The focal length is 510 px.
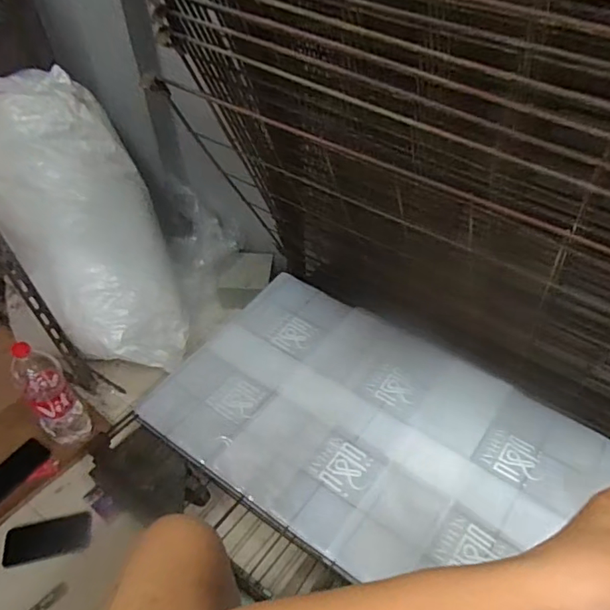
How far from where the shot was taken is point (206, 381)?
1058 mm

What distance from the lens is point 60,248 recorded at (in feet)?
3.88

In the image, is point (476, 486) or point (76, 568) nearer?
point (476, 486)

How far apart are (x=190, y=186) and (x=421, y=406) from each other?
0.92 m

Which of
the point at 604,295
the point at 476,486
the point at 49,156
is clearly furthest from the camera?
the point at 49,156

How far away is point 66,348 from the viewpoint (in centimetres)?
116.7

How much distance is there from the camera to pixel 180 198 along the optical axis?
152.0cm

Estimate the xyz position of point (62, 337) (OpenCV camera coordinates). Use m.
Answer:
(-0.536, 0.073, 1.154)

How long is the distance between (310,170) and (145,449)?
24.20 inches

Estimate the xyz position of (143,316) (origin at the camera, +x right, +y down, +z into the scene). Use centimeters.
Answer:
(-38.0, 2.9, 122.0)

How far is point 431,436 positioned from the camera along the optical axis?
992 mm

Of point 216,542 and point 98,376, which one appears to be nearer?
point 216,542

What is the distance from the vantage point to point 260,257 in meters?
1.53

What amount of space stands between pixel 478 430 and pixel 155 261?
81.8cm

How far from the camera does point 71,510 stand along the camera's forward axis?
110.4cm

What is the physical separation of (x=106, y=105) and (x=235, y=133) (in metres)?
0.65

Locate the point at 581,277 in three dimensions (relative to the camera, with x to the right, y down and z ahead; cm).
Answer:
(42.6, -4.2, 78.1)

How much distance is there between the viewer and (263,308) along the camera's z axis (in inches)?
47.69

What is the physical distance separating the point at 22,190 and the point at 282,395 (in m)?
0.74

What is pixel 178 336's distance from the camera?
1.33 metres

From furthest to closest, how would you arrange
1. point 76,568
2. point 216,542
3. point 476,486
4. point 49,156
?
point 49,156 > point 76,568 > point 476,486 > point 216,542

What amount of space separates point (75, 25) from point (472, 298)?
1172 millimetres

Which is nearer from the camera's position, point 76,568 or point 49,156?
point 76,568
